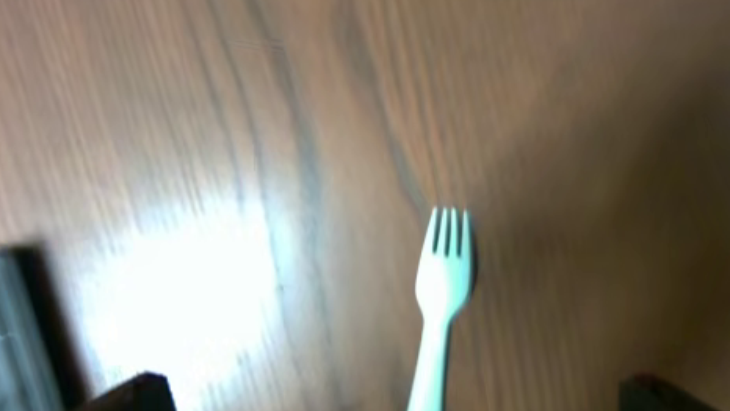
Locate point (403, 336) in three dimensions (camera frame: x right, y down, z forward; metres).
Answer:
(0.020, 0.068, 0.261)

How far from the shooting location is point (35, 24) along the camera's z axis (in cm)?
27.0

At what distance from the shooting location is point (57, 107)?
0.888 feet

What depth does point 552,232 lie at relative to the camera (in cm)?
25.3

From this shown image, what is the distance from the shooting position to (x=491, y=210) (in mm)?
255

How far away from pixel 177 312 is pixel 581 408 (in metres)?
0.217

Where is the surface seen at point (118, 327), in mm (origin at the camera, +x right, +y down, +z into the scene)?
(-131, 65, 272)

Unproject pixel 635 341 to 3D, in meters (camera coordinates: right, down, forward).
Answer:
(0.139, 0.070, 0.252)

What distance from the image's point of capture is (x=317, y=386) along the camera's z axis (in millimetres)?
265

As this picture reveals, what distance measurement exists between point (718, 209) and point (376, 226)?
173 mm

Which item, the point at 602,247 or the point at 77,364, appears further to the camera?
the point at 77,364

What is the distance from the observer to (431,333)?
0.838 ft

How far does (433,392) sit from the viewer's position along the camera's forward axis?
0.256 metres

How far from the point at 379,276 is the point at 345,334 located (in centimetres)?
3.5

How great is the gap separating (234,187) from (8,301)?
0.129 m

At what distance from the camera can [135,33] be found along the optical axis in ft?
0.874

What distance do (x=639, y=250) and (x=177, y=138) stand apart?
24.2 cm

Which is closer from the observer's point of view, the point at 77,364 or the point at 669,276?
the point at 669,276

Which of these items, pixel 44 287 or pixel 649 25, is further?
pixel 44 287

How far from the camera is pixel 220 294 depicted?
0.268 metres

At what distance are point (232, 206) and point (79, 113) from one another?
9.3 cm
